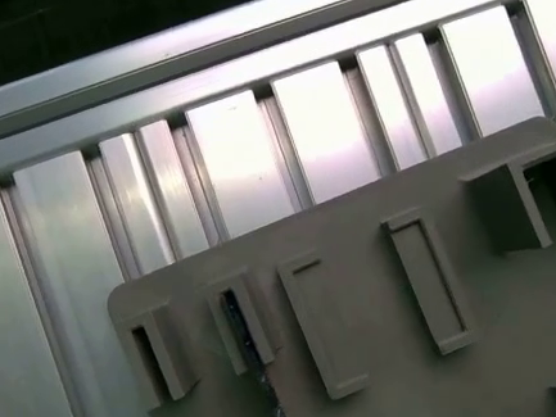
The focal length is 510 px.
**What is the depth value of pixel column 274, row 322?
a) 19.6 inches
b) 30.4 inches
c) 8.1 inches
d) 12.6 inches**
c) 8.1 inches

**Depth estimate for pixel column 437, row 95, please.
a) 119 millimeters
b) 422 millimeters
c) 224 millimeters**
c) 224 millimeters

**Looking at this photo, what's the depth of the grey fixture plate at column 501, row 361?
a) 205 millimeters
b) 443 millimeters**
a) 205 millimeters

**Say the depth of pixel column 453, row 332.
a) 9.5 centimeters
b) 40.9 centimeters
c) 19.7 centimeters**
c) 19.7 centimeters

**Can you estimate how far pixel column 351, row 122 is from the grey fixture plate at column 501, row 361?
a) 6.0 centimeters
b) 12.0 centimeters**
b) 12.0 centimeters

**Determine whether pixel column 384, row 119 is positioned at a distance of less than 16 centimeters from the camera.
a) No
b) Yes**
a) No

